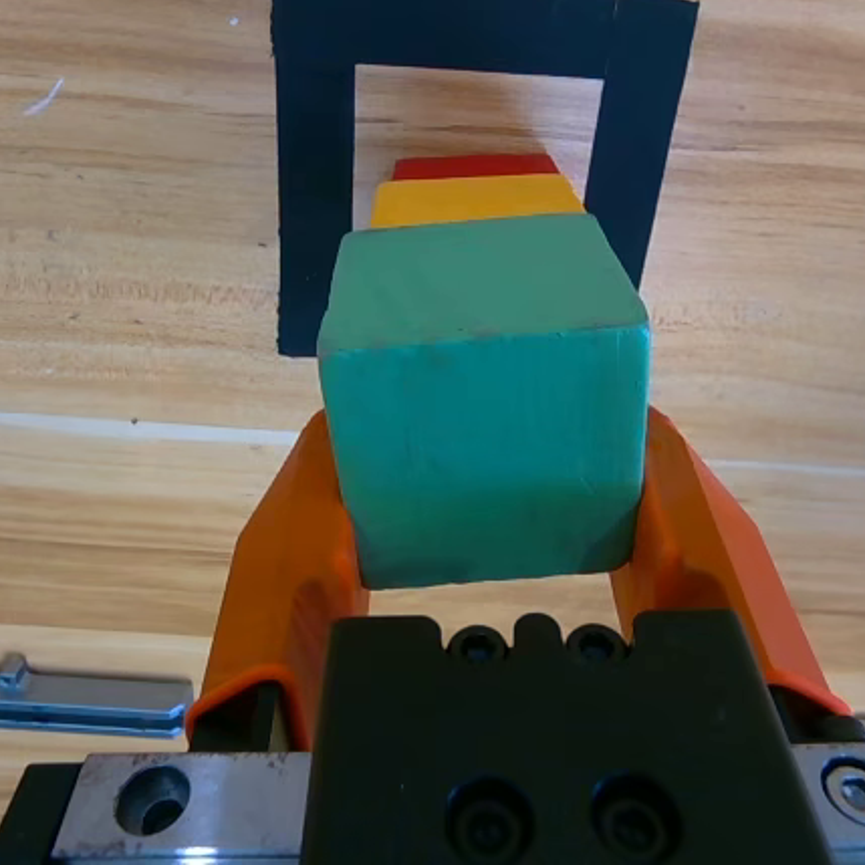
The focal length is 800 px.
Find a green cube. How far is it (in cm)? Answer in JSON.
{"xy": [486, 400], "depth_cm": 10.0}
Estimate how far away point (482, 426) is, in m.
0.102
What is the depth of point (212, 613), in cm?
28.5
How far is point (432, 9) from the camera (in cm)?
19.1
